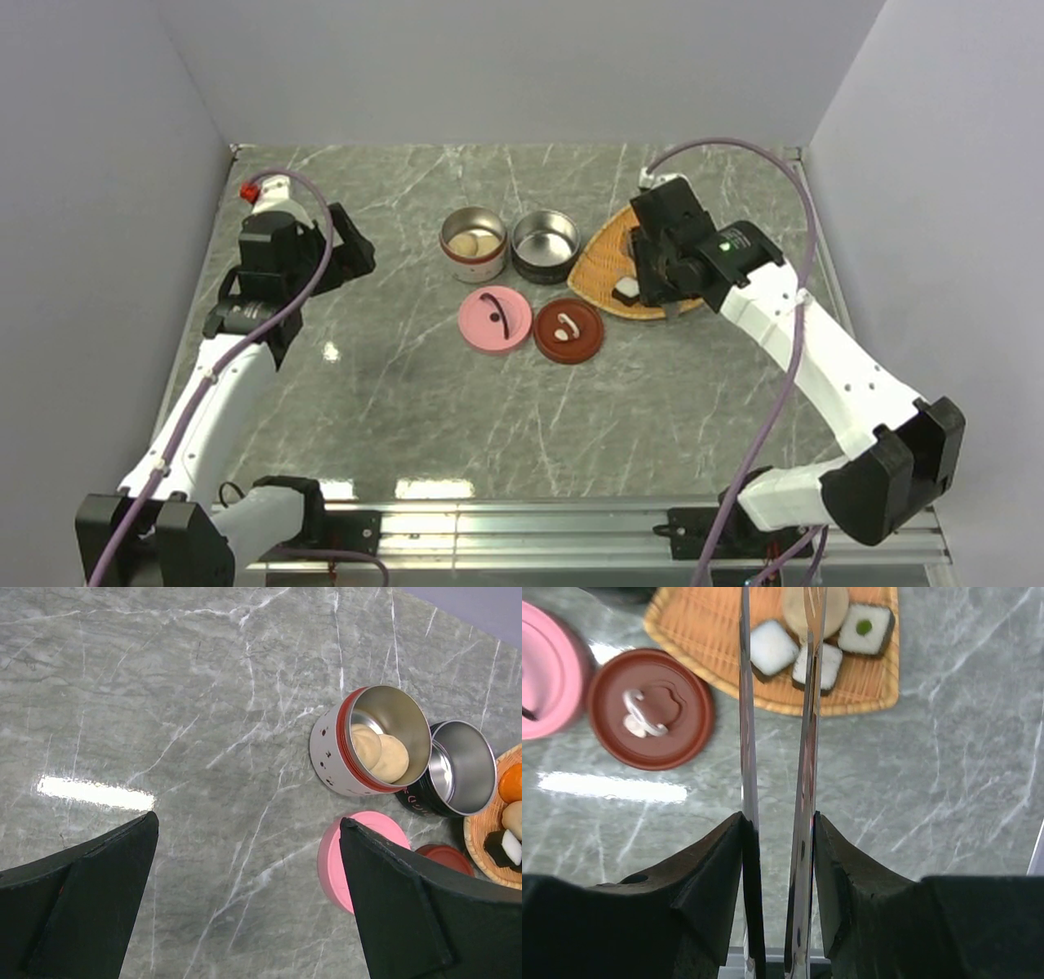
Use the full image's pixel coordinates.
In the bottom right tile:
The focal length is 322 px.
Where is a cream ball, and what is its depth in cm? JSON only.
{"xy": [836, 603], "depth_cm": 27.1}
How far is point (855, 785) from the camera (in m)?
0.359
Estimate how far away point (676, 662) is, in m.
0.292
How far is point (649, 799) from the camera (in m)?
0.337
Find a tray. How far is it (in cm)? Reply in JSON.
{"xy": [710, 636], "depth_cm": 29.0}
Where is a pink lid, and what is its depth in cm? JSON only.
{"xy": [542, 669], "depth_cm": 28.3}
